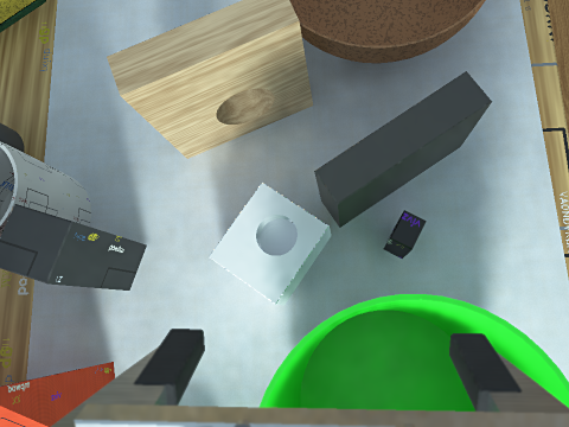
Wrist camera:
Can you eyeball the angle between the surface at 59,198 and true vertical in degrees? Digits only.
1
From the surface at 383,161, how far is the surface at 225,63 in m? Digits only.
0.109
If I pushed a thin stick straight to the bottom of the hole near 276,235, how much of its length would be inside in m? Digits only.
0.013
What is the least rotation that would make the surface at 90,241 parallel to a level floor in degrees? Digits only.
90
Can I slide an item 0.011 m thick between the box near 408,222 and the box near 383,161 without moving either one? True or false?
True
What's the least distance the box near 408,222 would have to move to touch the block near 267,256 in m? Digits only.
0.039
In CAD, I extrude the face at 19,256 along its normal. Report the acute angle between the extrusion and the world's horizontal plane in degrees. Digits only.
90
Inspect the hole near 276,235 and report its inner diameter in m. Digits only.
0.027
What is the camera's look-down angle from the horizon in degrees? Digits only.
75
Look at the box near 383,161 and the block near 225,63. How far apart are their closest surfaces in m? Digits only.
0.069
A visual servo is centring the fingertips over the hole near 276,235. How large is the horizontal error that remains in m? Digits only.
0.070
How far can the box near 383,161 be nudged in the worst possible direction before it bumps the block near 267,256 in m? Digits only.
0.009
